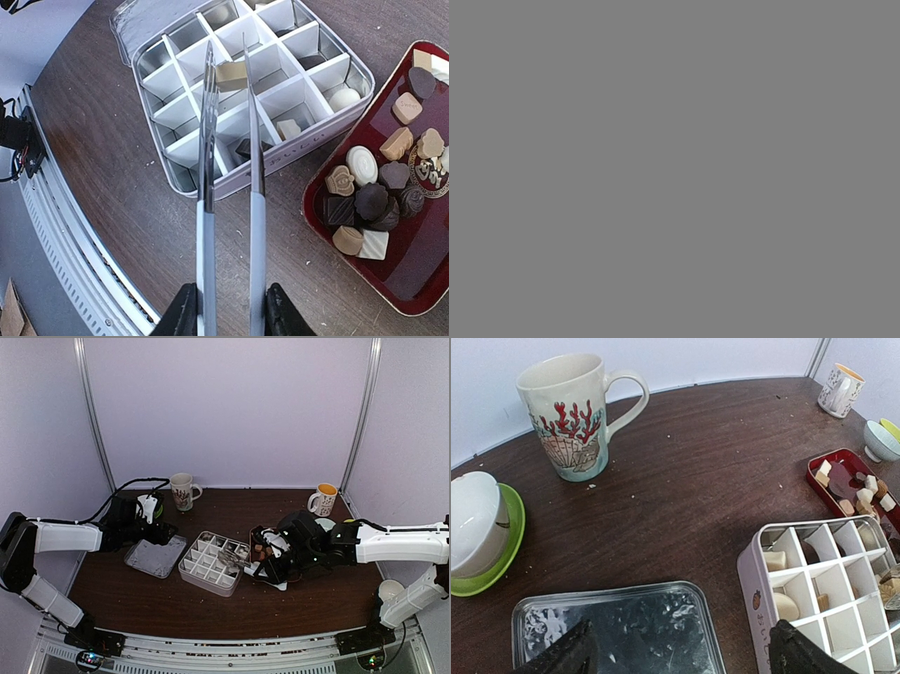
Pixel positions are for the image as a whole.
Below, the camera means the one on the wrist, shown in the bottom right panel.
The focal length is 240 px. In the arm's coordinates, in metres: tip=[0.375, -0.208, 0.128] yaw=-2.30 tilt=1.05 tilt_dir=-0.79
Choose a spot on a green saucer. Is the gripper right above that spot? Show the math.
Green saucer: at (511, 541)
Going straight down, the gripper lands at: (671, 647)
Error right in the picture ≈ -0.174 m
Error up in the picture ≈ 0.082 m
Picture right, in the arm's axes = (cos(yaw), sin(yaw)) = (cos(-2.30), sin(-2.30)) = (-0.666, -0.746)
Picture up, in the arm's axes = (-sin(yaw), cos(yaw)) = (0.746, -0.666)
Move = error right · picture right + error up · picture up = -0.174 · (-0.666, -0.746) + 0.082 · (0.746, -0.666) = (0.177, 0.075) m
Goal = tip + move = (0.375, -0.208) + (0.177, 0.075) = (0.552, -0.133) m
Distance to move = √(0.177² + 0.075²) = 0.192 m
Lined up (within 0.02 m)? 0.192 ≥ 0.02, so no
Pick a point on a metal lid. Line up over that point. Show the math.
Metal lid: at (619, 625)
Going straight down, the gripper lands at: (671, 647)
Error right in the picture ≈ -0.047 m
Error up in the picture ≈ 0.017 m
Picture right, in the arm's axes = (cos(yaw), sin(yaw)) = (cos(-2.30), sin(-2.30)) = (-0.666, -0.746)
Picture up, in the arm's axes = (-sin(yaw), cos(yaw)) = (0.746, -0.666)
Move = error right · picture right + error up · picture up = -0.047 · (-0.666, -0.746) + 0.017 · (0.746, -0.666) = (0.044, 0.024) m
Goal = tip + move = (0.375, -0.208) + (0.044, 0.024) = (0.419, -0.184) m
Distance to move = √(0.044² + 0.024²) = 0.050 m
Already lined up (within 0.02 m)? 0.050 ≥ 0.02, so no
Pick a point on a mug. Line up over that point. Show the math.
Mug: at (570, 415)
Going straight down, the gripper lands at: (671, 647)
Error right in the picture ≈ -0.106 m
Error up in the picture ≈ 0.175 m
Picture right, in the arm's axes = (cos(yaw), sin(yaw)) = (cos(-2.30), sin(-2.30)) = (-0.666, -0.746)
Picture up, in the arm's axes = (-sin(yaw), cos(yaw)) = (0.746, -0.666)
Move = error right · picture right + error up · picture up = -0.106 · (-0.666, -0.746) + 0.175 · (0.746, -0.666) = (0.201, -0.037) m
Goal = tip + move = (0.375, -0.208) + (0.201, -0.037) = (0.576, -0.245) m
Distance to move = √(0.201² + (-0.037)²) = 0.204 m
Already lined up (within 0.02 m)? 0.204 ≥ 0.02, so no
